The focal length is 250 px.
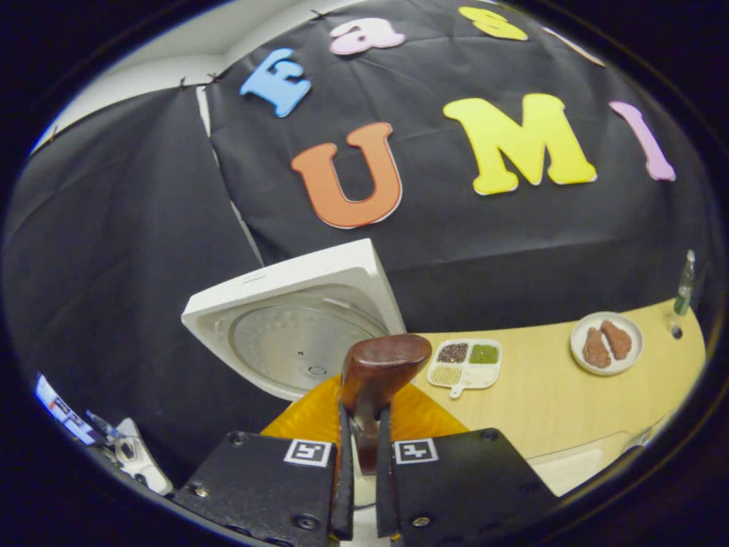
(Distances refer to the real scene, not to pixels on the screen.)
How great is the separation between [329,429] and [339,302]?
0.354 feet

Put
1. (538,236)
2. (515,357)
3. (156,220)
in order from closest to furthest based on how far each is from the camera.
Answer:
(515,357)
(538,236)
(156,220)

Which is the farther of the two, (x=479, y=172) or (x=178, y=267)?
(x=178, y=267)

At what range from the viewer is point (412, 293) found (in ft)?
2.292

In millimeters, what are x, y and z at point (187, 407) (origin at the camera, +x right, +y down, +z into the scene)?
(-751, 641, 675)

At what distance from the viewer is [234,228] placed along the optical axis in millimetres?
682

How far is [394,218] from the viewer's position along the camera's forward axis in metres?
0.647

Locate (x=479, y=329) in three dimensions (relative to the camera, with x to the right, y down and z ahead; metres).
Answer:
(0.346, 0.188, 0.660)

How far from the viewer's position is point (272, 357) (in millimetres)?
230

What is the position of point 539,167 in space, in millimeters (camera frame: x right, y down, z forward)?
(445, -308, 446)

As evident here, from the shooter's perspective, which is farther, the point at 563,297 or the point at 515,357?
the point at 563,297

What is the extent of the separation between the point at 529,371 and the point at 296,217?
78.1 cm

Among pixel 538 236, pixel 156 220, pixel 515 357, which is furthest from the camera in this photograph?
pixel 156 220

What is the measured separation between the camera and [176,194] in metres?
0.626

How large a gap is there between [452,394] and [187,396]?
1012mm

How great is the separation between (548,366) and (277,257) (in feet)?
2.840

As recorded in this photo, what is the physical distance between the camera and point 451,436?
2.53 inches

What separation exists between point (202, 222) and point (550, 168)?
103.8 centimetres

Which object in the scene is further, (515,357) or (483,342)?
(483,342)

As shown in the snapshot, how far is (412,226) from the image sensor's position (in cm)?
63.7

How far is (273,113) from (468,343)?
0.969m

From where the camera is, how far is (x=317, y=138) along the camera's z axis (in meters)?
0.615

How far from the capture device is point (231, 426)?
2.671 ft
